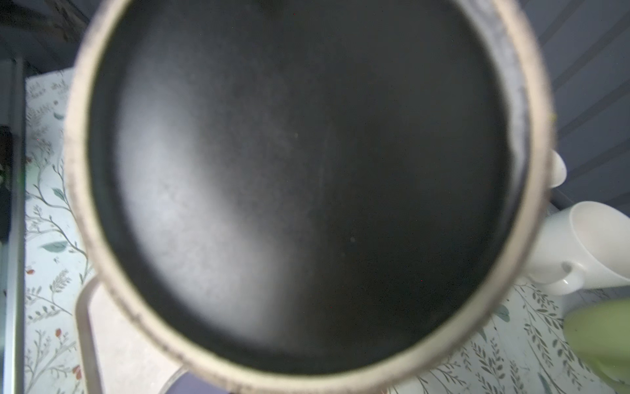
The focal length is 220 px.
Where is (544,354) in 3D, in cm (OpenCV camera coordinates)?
(28.3, 17.8, 26.2)

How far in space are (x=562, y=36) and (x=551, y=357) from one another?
0.39m

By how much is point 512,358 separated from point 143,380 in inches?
16.11

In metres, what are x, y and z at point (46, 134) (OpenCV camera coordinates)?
(-0.432, -0.092, 0.367)

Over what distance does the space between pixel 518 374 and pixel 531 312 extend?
7.6 cm

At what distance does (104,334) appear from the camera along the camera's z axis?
24.2 centimetres

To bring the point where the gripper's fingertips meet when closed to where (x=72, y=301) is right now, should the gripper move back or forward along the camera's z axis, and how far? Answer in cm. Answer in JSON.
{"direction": "forward", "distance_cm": 16.2}

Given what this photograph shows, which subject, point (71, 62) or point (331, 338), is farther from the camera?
point (71, 62)

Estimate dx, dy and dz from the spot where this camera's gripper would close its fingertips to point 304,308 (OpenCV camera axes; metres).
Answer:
(-0.001, -0.033, -0.058)

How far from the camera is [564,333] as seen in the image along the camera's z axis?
10.76 inches

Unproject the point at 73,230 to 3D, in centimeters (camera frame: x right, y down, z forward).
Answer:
(-31.1, 4.7, 29.6)

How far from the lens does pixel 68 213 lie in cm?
30.6

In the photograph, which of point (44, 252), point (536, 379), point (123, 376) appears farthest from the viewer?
point (44, 252)

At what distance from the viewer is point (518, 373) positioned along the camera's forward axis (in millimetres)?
251

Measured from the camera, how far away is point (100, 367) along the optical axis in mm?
229

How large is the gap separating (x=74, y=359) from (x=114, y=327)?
0.04 meters

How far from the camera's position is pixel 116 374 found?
0.745 feet

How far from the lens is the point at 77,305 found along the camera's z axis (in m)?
0.25

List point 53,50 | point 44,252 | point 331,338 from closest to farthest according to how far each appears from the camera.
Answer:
point 331,338 → point 44,252 → point 53,50

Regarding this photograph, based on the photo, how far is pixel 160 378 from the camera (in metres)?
0.23

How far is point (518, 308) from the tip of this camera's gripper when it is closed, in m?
0.34

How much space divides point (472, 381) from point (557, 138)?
0.36m

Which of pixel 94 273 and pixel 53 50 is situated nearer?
pixel 94 273

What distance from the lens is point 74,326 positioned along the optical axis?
0.806ft

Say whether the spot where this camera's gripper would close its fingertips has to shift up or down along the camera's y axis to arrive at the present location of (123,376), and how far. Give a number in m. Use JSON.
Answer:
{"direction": "down", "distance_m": 0.125}

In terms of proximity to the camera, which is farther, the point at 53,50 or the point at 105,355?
the point at 53,50

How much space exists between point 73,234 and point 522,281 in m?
0.60
